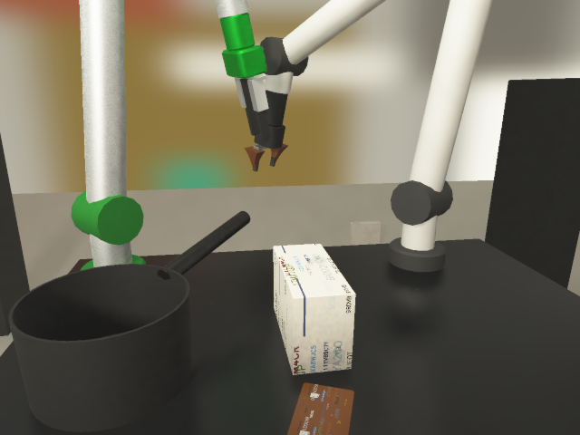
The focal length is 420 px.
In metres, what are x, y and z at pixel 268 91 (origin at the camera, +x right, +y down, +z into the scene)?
(-0.046, -0.274, 0.922)

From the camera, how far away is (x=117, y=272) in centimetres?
51.7

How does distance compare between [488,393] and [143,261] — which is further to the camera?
[143,261]

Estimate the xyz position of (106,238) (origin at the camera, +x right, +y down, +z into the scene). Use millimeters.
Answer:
(-264, 31, 611)

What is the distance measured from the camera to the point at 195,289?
665 millimetres

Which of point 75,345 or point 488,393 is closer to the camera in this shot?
point 75,345

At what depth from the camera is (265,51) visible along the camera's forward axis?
2.902 ft

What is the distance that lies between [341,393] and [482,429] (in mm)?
134

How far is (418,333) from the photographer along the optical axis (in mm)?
550

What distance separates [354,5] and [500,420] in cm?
65.3

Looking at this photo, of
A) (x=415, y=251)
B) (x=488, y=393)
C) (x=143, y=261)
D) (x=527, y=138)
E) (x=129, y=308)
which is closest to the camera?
(x=488, y=393)

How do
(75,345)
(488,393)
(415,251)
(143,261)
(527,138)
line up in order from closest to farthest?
(75,345) < (488,393) < (143,261) < (415,251) < (527,138)

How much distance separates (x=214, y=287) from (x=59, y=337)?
23.6 centimetres

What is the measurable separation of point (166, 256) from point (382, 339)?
1.445ft

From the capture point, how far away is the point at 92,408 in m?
0.381

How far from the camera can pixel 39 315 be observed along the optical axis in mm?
459

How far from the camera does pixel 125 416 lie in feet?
1.293

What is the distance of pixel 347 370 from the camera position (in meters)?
0.476

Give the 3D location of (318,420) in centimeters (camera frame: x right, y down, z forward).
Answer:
(2.7, 19.2, 40.2)

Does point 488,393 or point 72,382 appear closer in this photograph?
point 72,382

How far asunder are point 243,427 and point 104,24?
0.525 metres

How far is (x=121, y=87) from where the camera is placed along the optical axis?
60.2 centimetres

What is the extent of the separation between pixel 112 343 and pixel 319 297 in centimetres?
20.1
